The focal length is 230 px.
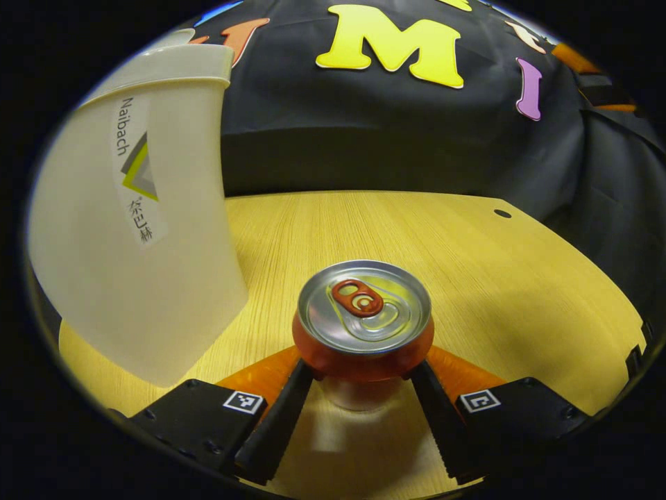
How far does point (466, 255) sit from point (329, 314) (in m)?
0.288

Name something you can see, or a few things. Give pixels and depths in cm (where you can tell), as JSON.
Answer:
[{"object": "orange pop can", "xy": [363, 326], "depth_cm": 7.4}, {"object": "white garbage bin", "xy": [132, 242]}, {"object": "wooden table", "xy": [513, 278], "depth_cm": 23.4}]

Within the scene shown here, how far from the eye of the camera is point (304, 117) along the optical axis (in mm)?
364

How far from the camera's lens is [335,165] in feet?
1.519

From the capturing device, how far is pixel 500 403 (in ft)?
0.141

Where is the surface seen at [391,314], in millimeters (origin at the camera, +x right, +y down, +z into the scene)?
(21, 27, 76)

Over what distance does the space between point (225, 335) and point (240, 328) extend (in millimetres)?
17

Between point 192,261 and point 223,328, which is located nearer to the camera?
point 192,261

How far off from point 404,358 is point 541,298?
0.925 ft

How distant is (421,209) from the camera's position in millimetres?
432

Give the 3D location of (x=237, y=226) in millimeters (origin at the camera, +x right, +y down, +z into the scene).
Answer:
(-176, -50, 380)

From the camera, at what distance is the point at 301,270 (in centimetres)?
26.8

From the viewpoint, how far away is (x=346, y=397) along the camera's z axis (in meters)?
0.095

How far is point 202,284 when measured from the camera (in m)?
0.153

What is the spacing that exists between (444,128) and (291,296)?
0.496 meters

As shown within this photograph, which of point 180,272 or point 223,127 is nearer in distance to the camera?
point 180,272

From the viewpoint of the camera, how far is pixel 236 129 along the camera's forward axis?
361 mm

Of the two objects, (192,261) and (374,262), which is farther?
(192,261)
